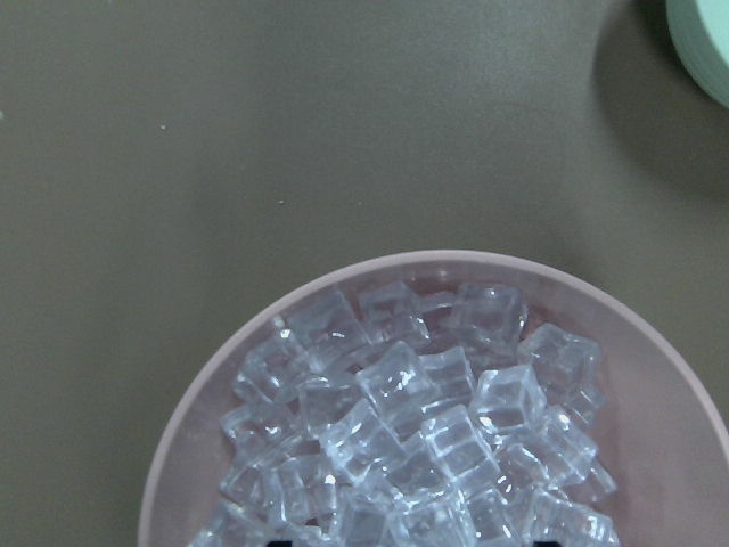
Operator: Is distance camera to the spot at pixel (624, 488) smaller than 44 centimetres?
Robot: Yes.
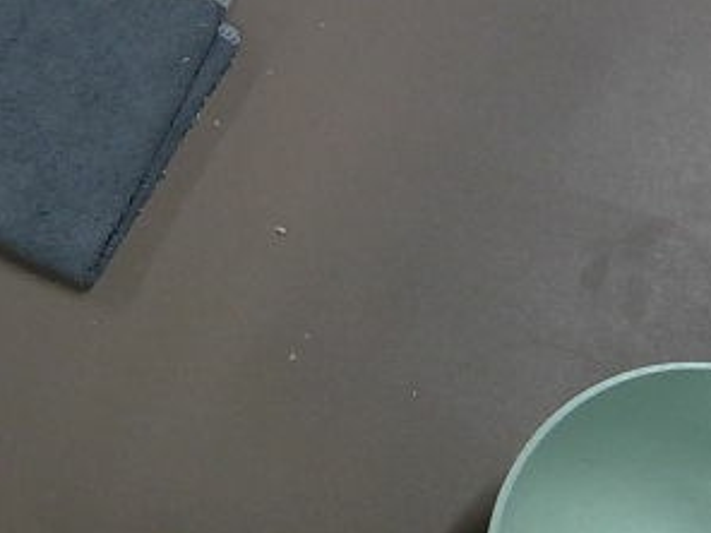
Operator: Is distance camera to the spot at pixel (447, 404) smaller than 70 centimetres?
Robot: Yes.
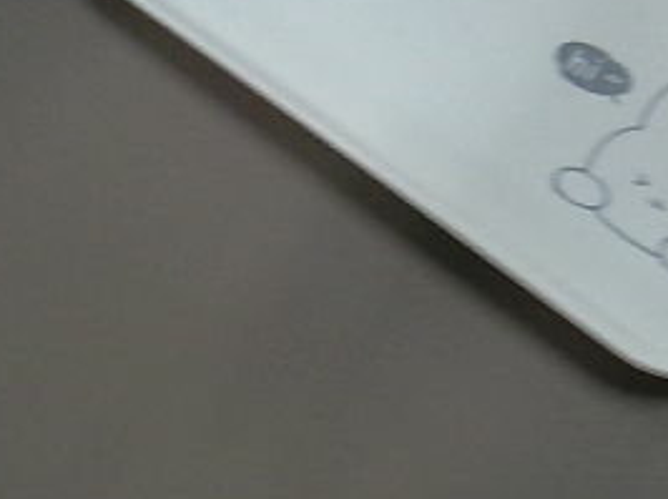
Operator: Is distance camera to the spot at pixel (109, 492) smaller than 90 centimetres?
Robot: Yes.
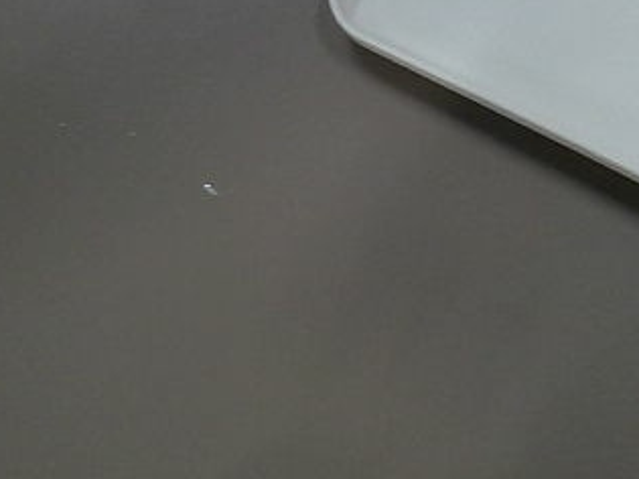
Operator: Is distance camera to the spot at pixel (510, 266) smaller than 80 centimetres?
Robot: Yes.
